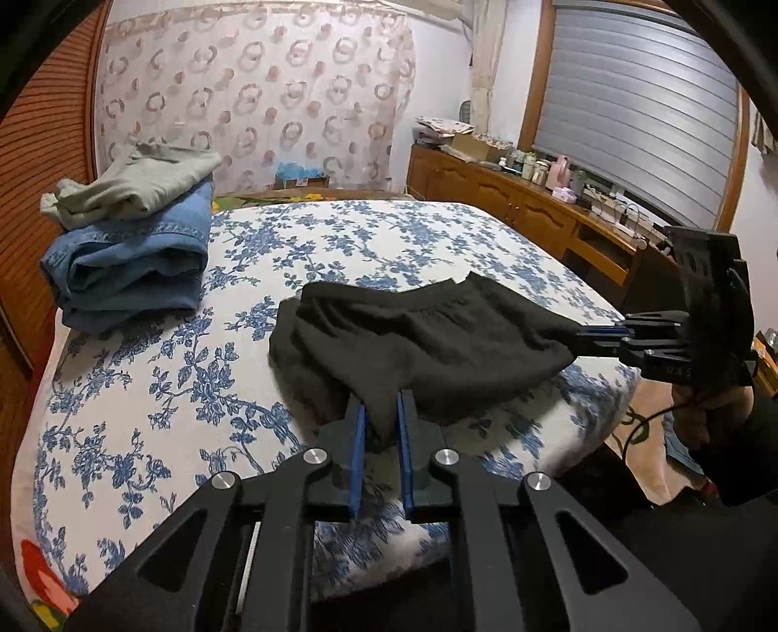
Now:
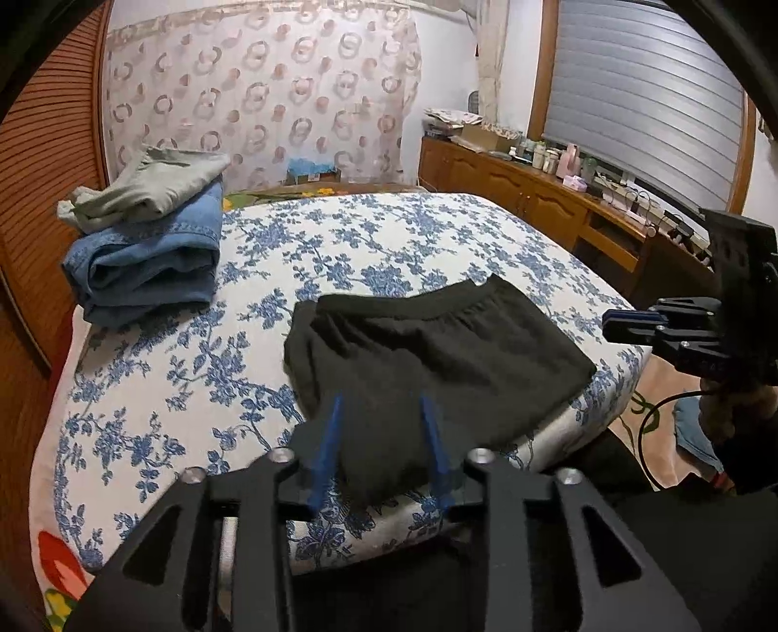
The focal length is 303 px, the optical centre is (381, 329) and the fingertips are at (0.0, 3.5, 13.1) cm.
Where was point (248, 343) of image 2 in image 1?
[236, 355]
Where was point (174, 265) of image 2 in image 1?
[159, 267]
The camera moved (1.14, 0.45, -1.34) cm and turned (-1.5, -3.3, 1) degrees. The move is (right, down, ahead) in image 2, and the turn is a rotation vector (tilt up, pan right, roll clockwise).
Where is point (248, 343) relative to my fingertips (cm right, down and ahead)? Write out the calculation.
Match in image 1: (236, 355)
Lens distortion: too large to triangulate
Depth ≈ 21.5 cm
Right of the camera ≈ -10.2 cm
Down from the camera ≈ 1.1 cm
Offset = (right, down, depth) − fingertips = (-10.2, 1.1, 21.5) − (0.0, 3.5, 13.1) = (-10.2, -2.4, 8.4) cm
Between the fingers? no
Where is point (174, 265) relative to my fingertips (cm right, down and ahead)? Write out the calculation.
Match in image 1: (159, 267)
Lens distortion: too large to triangulate
Depth ≈ 20.1 cm
Right of the camera ≈ -16.9 cm
Down from the camera ≈ -5.3 cm
Offset = (right, down, depth) − fingertips = (-16.9, -5.3, 20.1) − (0.0, 3.5, 13.1) = (-16.9, -8.8, 7.0) cm
Between the fingers? no
